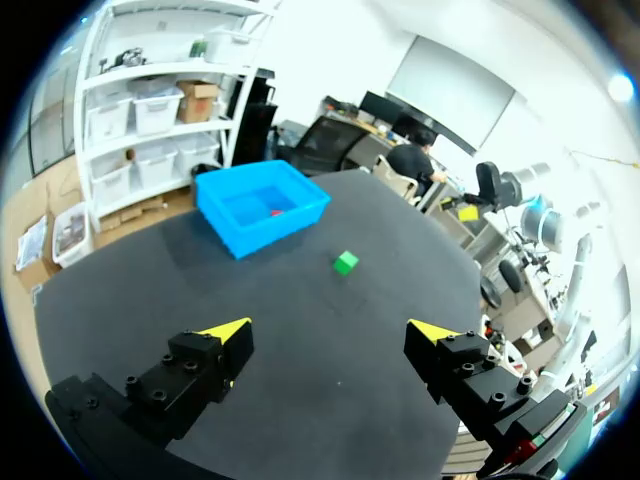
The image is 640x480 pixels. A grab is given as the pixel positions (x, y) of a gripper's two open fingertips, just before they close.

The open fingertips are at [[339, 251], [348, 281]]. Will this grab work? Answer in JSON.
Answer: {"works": true}

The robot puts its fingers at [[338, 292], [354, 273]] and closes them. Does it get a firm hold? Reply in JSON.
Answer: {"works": false, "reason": "slips"}

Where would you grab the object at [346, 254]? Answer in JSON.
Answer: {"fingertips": [[334, 257], [354, 273]]}

